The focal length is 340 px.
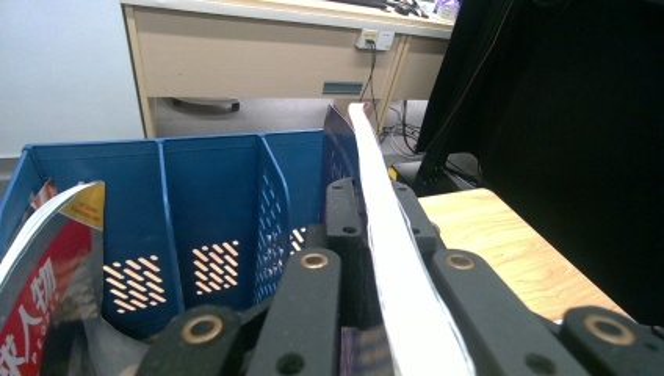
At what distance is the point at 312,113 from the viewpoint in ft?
7.425

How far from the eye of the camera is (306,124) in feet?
6.996

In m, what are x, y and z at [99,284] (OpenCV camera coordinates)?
(-0.216, 0.090, 0.312)

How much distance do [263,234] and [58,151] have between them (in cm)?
17.6

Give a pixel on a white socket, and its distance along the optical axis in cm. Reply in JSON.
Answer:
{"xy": [373, 38], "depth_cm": 157.5}

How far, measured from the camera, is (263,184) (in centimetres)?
31.1

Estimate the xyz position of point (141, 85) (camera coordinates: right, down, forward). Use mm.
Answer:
(-757, -407, 1342)

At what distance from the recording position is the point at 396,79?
70.50 inches

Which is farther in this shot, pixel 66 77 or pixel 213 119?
pixel 213 119

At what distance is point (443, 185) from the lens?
187.5cm

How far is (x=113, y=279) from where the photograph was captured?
0.337 metres

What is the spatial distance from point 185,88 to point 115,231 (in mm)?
1287

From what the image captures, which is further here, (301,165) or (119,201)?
(301,165)

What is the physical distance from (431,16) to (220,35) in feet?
3.574

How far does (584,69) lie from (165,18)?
161.0 centimetres

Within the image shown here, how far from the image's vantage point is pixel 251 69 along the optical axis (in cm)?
147.5

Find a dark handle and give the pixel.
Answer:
(204,102)

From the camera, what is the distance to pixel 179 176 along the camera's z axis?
11.61 inches

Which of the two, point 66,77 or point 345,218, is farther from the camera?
point 66,77
